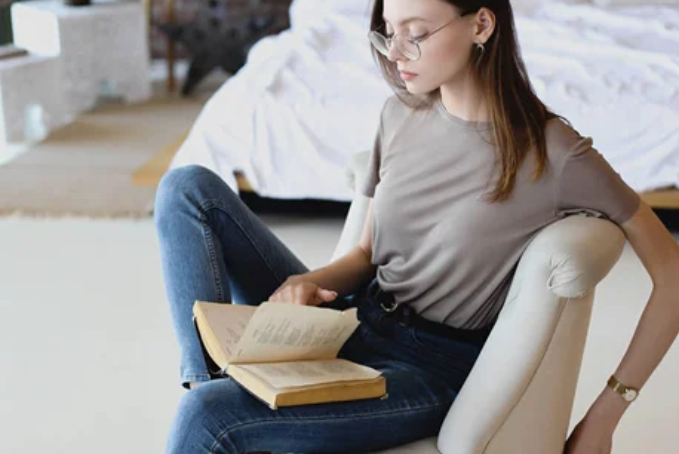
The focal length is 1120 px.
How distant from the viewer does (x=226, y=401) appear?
145 centimetres

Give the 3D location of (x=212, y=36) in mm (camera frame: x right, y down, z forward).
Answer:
(-597, -898, 5250)

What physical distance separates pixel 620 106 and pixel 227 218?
181 cm

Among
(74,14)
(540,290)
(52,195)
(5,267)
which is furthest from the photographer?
(74,14)

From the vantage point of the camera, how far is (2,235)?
11.7 ft

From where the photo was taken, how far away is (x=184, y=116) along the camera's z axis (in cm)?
502

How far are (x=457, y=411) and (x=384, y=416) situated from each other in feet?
0.33

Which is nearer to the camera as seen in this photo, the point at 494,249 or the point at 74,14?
the point at 494,249

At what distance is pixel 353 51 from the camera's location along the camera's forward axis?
12.9 ft

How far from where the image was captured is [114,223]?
366cm

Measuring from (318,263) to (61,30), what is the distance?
2234 mm

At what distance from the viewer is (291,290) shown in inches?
66.6

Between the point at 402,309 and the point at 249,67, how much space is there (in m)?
2.20

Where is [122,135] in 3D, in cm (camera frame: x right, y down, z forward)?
(-92, -39, 471)

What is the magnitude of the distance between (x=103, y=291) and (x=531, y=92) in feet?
5.91

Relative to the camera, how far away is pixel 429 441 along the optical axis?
1.58m

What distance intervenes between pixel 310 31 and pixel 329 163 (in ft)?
3.03

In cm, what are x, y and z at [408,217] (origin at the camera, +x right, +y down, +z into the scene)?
(10, -1, 168)

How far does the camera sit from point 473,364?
1637mm

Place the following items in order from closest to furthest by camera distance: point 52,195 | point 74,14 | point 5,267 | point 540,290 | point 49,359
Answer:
point 540,290
point 49,359
point 5,267
point 52,195
point 74,14

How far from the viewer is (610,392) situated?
5.22 ft

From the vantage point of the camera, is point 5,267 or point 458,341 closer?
point 458,341
